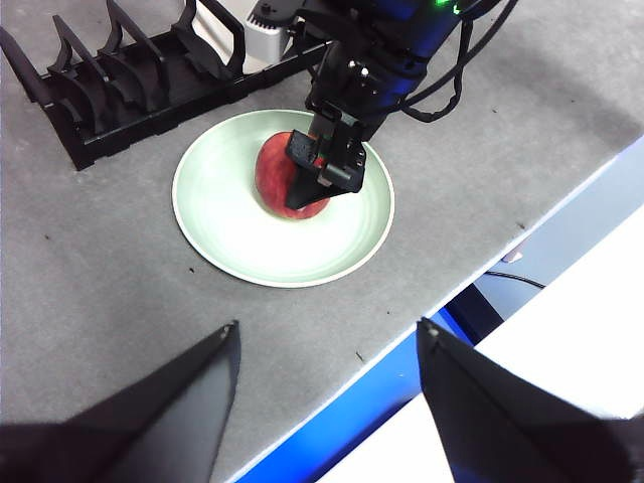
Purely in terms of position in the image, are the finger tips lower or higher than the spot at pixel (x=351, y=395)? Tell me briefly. The finger tips are higher in the image.
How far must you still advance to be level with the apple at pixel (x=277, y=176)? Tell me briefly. 0.256 metres along the approach axis.
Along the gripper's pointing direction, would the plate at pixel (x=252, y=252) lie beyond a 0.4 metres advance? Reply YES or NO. NO
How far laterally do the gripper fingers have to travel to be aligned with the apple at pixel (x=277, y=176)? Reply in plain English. 0.043 metres left to line up with the apple at pixel (x=277, y=176).
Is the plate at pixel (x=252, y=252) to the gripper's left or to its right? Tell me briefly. I'm going with left.
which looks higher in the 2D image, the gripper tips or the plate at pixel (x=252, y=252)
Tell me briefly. In the 2D image, the plate at pixel (x=252, y=252) appears higher than the gripper tips.
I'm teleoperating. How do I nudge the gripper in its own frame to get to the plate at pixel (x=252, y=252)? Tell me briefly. You'd move 0.068 metres left, 0.076 metres down and 0.257 metres forward.
